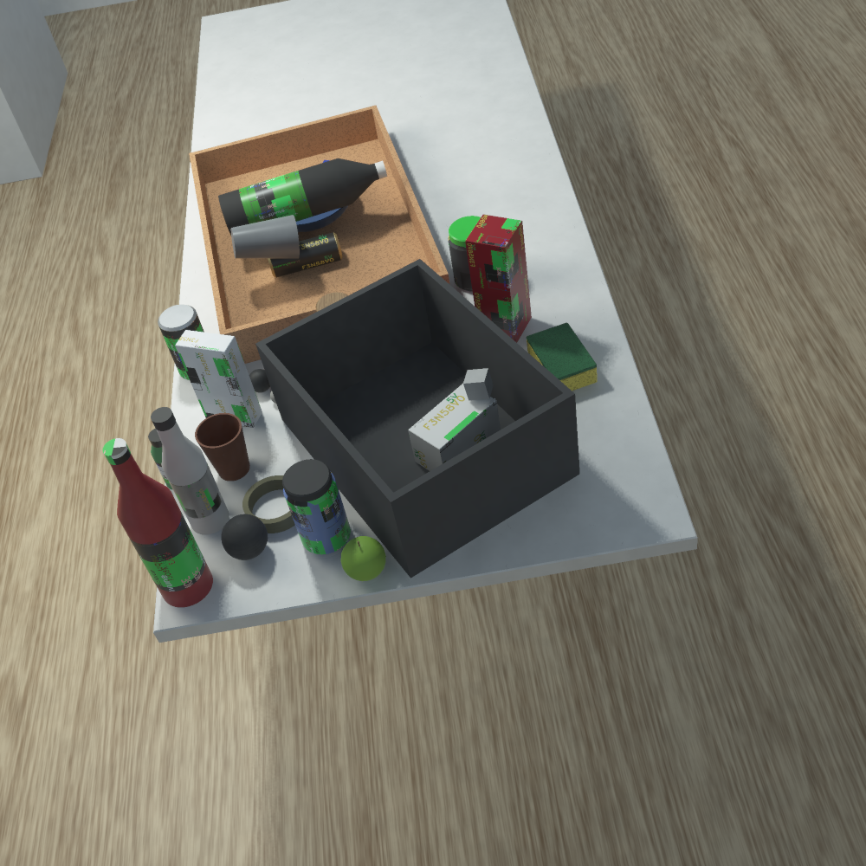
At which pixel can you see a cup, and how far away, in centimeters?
(267, 239), 191.3 centimeters

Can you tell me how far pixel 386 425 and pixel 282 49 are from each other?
1.33 metres

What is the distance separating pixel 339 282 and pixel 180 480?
59.9 cm

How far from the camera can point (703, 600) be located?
2229 mm

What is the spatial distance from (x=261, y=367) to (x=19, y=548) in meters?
1.07

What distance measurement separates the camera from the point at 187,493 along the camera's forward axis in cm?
155.5

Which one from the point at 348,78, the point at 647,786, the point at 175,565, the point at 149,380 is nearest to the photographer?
the point at 175,565

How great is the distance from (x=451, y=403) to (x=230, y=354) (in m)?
0.35

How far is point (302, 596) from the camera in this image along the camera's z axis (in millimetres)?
1525

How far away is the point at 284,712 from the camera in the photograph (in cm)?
218.8

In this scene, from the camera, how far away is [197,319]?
180.3cm

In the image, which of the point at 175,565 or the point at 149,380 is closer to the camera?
the point at 175,565

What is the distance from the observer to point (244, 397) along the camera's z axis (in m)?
1.72

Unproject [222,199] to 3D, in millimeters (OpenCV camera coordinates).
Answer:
(-388, -429, 1992)

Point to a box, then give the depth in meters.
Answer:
[453,428], 1.600 meters

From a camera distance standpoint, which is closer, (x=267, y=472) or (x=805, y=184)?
(x=267, y=472)

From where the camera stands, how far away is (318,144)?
227.7cm

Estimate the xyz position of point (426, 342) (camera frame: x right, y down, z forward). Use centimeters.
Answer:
(-1.1, -15.4, 183.7)

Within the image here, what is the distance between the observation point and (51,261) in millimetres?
3375
